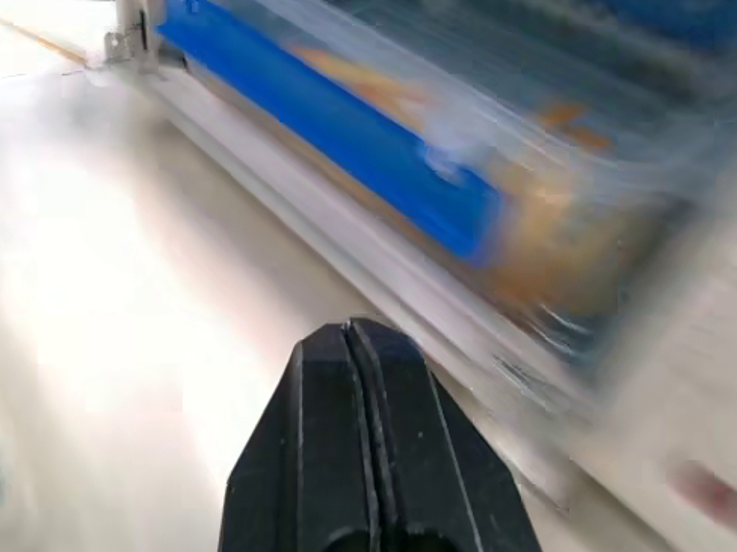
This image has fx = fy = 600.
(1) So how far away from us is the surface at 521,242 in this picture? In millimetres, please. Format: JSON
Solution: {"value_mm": 163}
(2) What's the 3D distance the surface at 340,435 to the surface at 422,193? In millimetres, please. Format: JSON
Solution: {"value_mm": 120}
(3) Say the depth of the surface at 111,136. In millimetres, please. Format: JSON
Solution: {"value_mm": 284}
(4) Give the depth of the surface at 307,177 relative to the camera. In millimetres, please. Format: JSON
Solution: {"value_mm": 218}
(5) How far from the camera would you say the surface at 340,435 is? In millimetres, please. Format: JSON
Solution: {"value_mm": 66}
